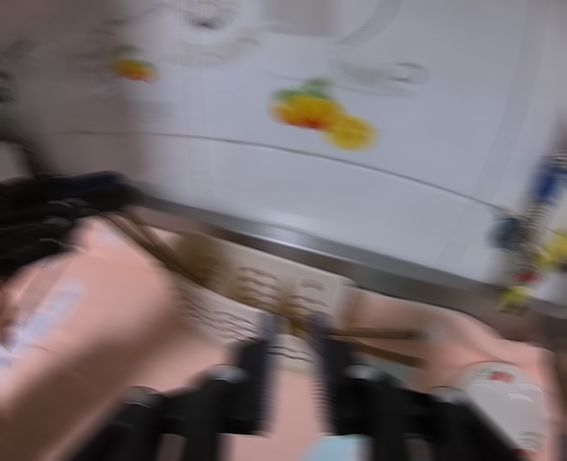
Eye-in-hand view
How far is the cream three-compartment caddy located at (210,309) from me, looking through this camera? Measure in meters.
0.276 metres
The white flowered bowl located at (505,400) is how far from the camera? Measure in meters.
0.253 metres
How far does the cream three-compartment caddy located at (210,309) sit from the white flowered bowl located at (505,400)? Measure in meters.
0.430 metres
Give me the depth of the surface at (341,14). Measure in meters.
0.185 metres
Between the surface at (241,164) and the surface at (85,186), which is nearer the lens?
The surface at (85,186)
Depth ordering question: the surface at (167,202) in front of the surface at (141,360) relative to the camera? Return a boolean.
False
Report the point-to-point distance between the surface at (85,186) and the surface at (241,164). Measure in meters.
0.185 metres
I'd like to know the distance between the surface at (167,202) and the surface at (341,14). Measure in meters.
0.340 metres
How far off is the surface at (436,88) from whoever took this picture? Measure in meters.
0.197 metres
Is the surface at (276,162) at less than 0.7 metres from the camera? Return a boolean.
True
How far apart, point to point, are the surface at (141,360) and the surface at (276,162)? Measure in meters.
0.313 metres
